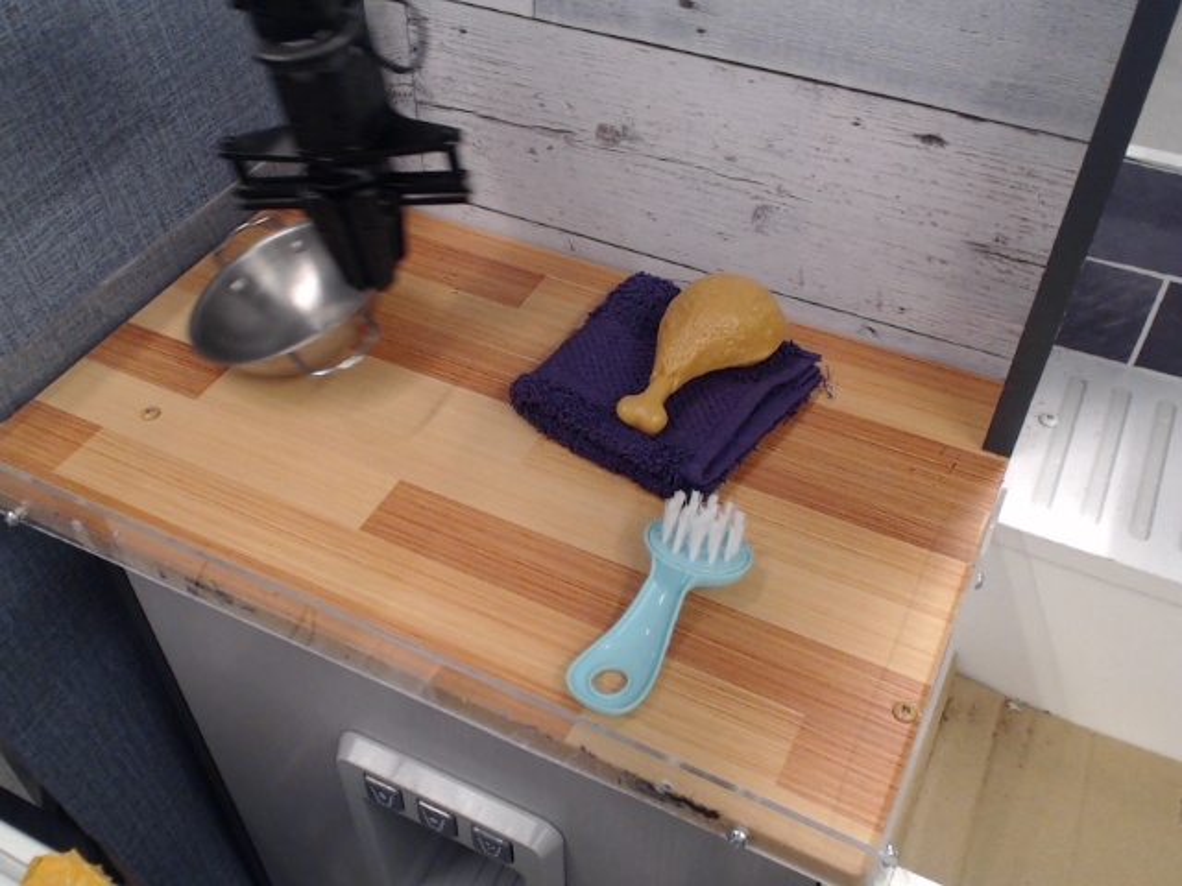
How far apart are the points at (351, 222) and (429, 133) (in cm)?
5.9
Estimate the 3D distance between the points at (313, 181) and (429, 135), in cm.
5.3
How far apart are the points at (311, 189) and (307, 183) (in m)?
0.004
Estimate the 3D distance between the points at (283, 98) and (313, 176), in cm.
3.8
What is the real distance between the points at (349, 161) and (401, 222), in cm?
4.9
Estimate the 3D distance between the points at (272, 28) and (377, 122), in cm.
6.1
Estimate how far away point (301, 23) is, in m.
0.406
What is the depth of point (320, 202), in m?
0.457
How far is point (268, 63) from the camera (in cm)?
41.1
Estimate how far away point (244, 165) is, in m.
0.465
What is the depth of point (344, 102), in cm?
42.7
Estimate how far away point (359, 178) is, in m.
0.465
